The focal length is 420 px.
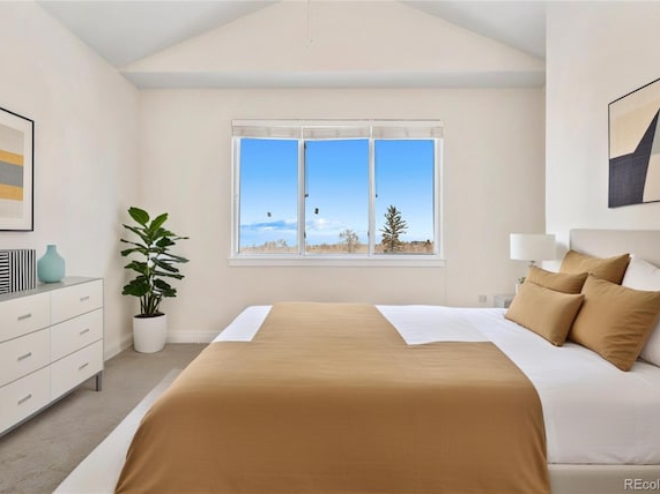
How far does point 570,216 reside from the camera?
302 cm

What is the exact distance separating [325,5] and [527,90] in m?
2.22

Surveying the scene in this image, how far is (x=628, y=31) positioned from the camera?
2.37 meters

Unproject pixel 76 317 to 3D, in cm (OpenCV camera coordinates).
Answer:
(-165, 46, 271)

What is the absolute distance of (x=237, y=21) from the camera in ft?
13.0

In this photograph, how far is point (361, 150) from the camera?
447 cm

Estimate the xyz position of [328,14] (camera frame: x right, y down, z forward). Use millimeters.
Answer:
(-11, -2179, 3906)

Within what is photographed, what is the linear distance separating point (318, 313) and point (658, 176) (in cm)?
202

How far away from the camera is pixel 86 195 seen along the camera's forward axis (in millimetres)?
3509

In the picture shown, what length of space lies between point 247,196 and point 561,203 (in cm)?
298

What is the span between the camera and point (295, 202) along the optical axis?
14.8 ft

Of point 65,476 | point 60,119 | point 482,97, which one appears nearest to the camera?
point 65,476

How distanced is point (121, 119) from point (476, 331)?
3749 mm

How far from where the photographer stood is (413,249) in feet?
14.8

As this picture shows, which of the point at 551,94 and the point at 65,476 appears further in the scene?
the point at 551,94

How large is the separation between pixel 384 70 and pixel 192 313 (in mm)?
3087

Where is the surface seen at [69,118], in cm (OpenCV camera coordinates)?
(-206, -102, 330)

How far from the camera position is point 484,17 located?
364cm

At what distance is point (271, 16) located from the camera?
3.94 m

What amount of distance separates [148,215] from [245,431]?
126 inches

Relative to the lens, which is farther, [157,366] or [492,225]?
[492,225]

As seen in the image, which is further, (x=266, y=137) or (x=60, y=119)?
(x=266, y=137)

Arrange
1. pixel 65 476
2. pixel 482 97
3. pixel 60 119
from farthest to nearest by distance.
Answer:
pixel 482 97
pixel 60 119
pixel 65 476
